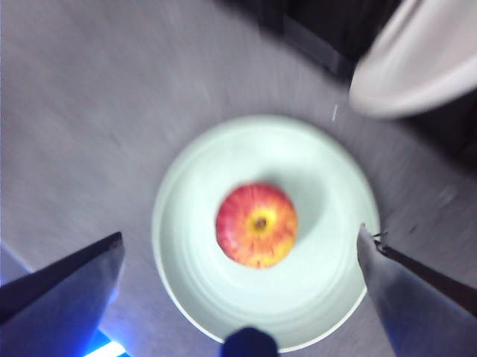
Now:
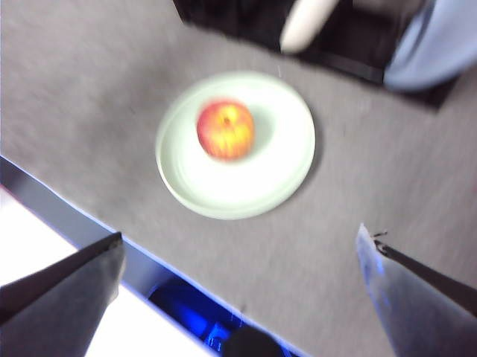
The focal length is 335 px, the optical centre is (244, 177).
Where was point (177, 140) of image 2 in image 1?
[181, 209]
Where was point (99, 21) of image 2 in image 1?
out of view
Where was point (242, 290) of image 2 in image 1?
out of view
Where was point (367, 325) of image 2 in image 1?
out of view
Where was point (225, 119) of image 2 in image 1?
[259, 221]
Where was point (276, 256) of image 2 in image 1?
out of view
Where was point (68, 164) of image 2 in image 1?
[25, 214]
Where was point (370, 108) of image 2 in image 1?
[456, 198]
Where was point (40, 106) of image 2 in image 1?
out of view
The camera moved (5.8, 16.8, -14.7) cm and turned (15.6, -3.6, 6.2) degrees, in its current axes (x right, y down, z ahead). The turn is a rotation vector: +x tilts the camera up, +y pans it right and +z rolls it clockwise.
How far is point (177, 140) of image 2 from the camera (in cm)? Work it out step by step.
In image 1: (181, 209)
Lens distortion: small
Without the rotation = (181, 209) rotated by (-15.6, 3.6, -6.2) degrees = (208, 311)
Shift in y = 311 - 140 = 171 px
Pixels from centre = 311 - 177 = 134 px
Depth = (focal length × move down - pixels from centre × move ahead) / shift = (335 × 16.8 - 134 × (-14.7)) / 171 = (5628 - (-1969.8)) / 171 = 7597.8 / 171 = 44.4 cm
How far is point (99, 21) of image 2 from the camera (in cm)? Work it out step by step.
In image 1: out of view, so can't triangulate
Depth by eye ≈ 56.9 cm
